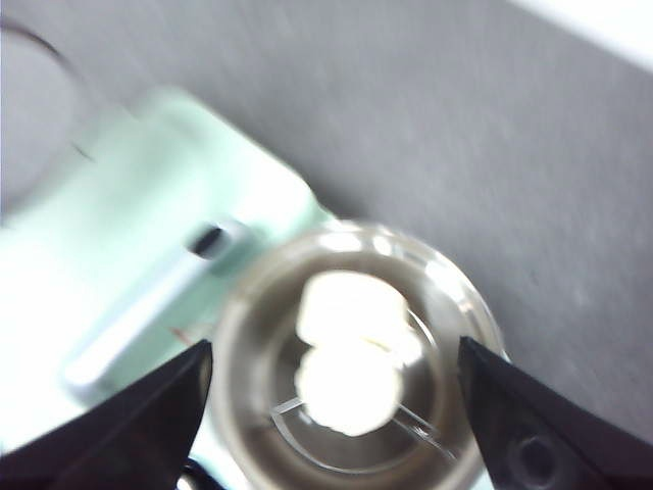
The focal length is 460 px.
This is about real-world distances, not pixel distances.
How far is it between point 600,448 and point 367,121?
0.432 m

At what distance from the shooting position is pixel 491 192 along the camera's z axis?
0.440m

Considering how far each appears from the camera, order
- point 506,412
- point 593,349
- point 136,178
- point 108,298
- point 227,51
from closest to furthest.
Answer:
point 506,412 → point 108,298 → point 136,178 → point 593,349 → point 227,51

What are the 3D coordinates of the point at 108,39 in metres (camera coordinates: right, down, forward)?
(-0.254, -0.230, 0.521)

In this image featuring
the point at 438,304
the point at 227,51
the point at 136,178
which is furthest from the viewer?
the point at 227,51

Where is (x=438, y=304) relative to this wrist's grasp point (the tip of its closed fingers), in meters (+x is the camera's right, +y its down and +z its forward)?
(0.056, 0.004, 0.132)

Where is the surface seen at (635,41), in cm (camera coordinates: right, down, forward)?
(32.5, -21.9, 49.8)

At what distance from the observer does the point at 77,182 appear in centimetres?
34.1

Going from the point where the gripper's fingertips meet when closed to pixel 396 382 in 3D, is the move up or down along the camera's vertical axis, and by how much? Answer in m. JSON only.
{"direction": "down", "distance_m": 0.035}

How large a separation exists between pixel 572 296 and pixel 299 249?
267 mm

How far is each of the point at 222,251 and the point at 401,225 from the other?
0.651 ft

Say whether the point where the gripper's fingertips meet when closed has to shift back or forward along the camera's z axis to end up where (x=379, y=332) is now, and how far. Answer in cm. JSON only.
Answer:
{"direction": "forward", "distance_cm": 12.8}

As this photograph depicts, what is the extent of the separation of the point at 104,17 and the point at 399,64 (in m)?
0.344

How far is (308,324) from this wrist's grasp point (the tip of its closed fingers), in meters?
0.142

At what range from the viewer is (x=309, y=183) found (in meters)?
0.445

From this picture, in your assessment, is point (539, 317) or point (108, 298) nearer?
point (108, 298)

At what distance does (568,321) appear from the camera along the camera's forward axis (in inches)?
15.33

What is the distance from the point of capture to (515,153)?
0.458 meters

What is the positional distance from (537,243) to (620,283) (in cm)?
7.6

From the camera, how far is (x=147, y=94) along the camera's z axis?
489 millimetres

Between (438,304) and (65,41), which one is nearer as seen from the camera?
(438,304)

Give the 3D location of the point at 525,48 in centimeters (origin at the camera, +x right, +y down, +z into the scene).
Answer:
(21.1, -21.6, 51.1)

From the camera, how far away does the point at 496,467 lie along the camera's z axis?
100mm

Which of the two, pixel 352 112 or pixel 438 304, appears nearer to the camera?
pixel 438 304

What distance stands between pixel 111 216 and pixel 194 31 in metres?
0.296

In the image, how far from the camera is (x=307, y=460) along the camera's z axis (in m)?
0.248

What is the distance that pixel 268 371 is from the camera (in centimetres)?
27.9
